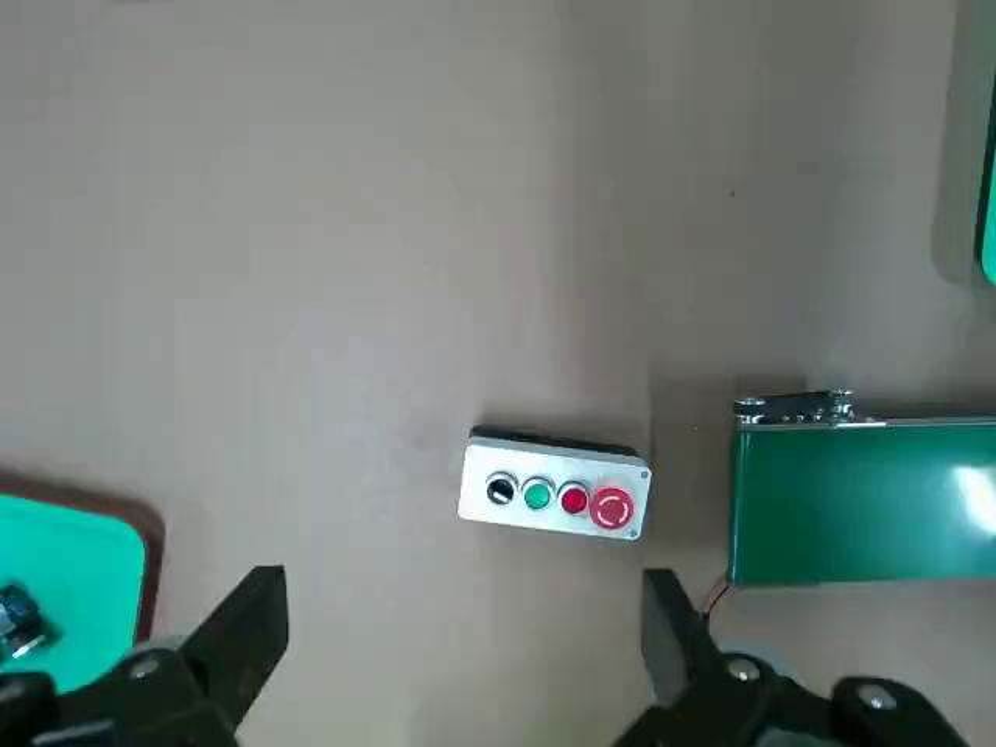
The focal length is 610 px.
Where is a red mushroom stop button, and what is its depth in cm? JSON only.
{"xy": [610, 509], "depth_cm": 53.4}
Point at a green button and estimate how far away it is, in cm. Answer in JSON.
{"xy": [537, 494], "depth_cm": 54.1}
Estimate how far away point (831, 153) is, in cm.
56.7
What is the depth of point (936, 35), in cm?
54.9
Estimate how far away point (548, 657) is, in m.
0.652
